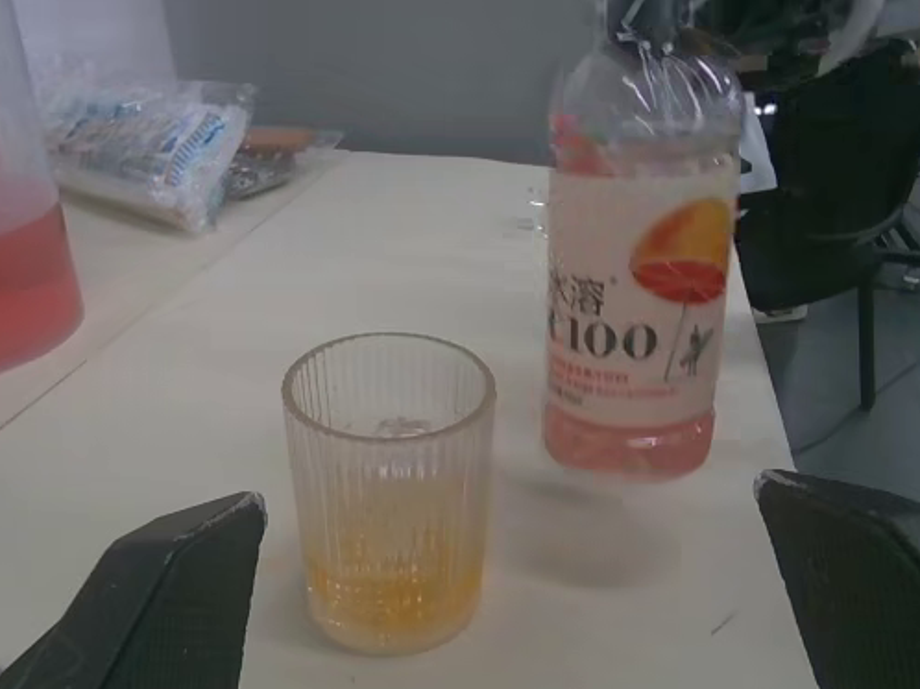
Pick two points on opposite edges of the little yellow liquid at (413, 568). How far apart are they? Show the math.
True size ≈ 6.1 cm
Opposite edges: (307, 568), (481, 568)
Size in pixels = 481 - 307 = 174 px
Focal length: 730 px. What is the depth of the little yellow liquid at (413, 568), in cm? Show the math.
Depth = focal length × true size / size in pixels = 730 × 6.1 / 174 = 25.6 cm
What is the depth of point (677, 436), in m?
0.264
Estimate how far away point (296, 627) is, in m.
0.268
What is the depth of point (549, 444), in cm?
28.5
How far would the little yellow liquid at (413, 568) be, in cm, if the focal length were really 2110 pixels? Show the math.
Depth = focal length × true size / size in pixels = 2110 × 6.1 / 174 = 74.0 cm
